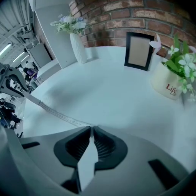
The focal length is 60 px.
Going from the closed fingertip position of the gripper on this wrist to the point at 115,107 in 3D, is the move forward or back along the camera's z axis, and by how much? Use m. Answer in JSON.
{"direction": "forward", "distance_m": 0.030}

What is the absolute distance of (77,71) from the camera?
28.5 cm

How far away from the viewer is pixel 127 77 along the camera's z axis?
0.644 feet

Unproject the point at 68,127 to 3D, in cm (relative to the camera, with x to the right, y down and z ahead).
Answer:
(-6.7, 6.9, 11.5)

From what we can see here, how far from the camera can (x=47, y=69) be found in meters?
0.607

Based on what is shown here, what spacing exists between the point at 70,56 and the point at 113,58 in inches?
12.40

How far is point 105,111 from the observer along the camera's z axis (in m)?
0.132

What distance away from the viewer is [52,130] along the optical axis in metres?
0.111

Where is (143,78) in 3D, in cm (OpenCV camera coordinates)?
(17.1, -7.3, 18.5)

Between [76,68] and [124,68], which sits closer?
[124,68]

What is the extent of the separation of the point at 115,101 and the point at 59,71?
43.7 centimetres

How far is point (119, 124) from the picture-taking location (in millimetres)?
110

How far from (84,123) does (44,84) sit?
0.382 meters

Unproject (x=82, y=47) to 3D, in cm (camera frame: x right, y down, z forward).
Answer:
(-8.6, -29.8, 26.6)

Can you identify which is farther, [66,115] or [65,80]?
[65,80]

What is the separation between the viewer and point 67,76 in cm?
26.7

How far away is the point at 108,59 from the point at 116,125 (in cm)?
36.5

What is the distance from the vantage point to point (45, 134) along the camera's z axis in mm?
112

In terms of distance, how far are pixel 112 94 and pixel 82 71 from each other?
0.674ft

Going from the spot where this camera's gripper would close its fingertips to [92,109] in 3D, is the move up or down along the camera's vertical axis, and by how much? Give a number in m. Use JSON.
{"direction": "up", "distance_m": 0.025}

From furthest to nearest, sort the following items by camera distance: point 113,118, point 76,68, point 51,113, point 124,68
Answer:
point 76,68, point 124,68, point 51,113, point 113,118

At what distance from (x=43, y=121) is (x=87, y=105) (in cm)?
15.5

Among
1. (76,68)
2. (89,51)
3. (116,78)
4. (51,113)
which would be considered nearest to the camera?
(51,113)

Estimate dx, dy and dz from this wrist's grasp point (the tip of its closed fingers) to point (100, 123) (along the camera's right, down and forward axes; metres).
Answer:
(0.023, 0.001, 0.011)

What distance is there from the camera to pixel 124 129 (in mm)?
102

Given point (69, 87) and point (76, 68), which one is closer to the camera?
point (69, 87)

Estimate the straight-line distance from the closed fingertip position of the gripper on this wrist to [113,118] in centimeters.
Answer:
5.3
